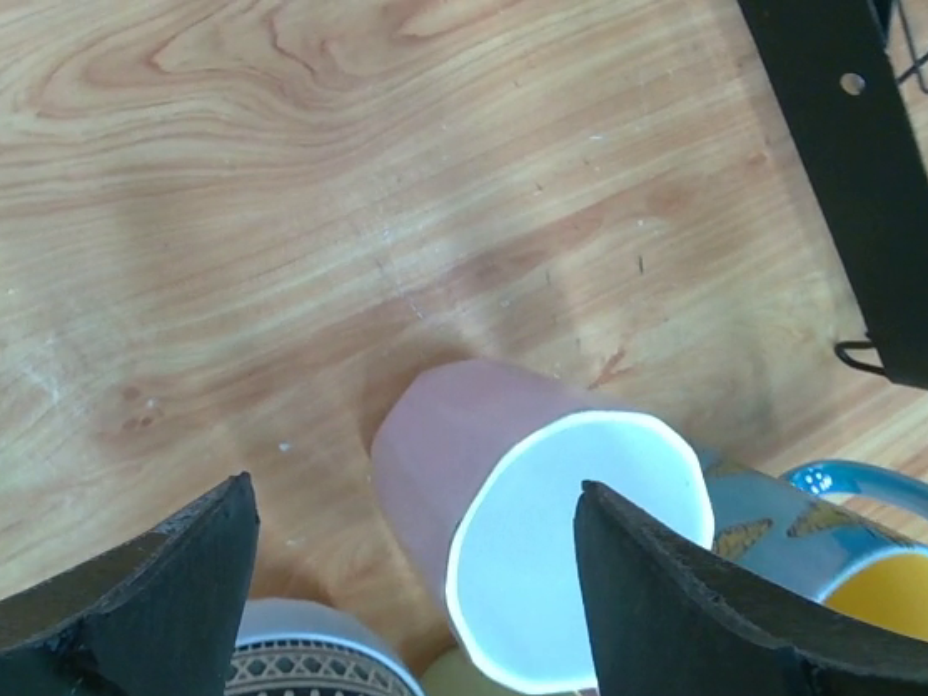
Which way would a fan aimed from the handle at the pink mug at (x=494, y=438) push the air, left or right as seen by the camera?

left

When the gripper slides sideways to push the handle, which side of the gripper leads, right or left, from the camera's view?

right

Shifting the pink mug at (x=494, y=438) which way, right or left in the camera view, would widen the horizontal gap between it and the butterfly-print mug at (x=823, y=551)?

left

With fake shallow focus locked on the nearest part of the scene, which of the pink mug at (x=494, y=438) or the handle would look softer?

the handle

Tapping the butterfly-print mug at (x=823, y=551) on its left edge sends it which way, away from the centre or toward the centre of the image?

away from the centre

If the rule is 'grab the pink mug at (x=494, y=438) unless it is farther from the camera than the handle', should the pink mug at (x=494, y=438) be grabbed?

yes

